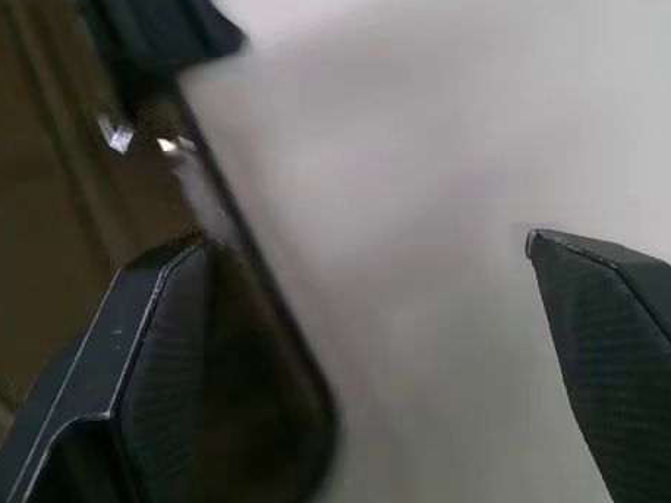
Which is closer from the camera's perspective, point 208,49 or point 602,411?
point 602,411

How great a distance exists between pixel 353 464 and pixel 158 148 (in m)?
0.067

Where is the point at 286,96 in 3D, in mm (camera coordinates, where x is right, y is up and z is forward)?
(-11, 34, 126)

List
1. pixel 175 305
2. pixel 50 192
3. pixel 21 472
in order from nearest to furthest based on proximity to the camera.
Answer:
pixel 21 472 < pixel 175 305 < pixel 50 192

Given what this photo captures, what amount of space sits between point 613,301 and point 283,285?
0.055 meters

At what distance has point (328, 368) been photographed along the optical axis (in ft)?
0.332

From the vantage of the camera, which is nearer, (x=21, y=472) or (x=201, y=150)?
(x=21, y=472)

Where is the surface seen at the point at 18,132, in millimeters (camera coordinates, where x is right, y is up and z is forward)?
(-64, 24, 111)

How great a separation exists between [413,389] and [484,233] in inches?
1.33

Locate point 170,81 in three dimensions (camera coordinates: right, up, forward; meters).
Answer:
(-0.035, 0.036, 0.119)

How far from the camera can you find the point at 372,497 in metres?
0.092

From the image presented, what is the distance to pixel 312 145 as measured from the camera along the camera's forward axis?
0.399ft

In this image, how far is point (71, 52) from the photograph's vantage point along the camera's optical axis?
115mm

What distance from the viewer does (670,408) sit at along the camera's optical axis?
67 mm

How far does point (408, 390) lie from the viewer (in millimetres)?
99

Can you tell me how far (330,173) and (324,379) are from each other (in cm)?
4.2

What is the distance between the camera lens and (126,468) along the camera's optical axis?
0.062m

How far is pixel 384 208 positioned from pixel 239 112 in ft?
0.124

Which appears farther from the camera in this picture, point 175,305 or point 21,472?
point 175,305

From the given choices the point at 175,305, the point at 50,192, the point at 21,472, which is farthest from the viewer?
the point at 50,192

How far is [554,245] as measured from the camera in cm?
9.5

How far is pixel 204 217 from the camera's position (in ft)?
0.364
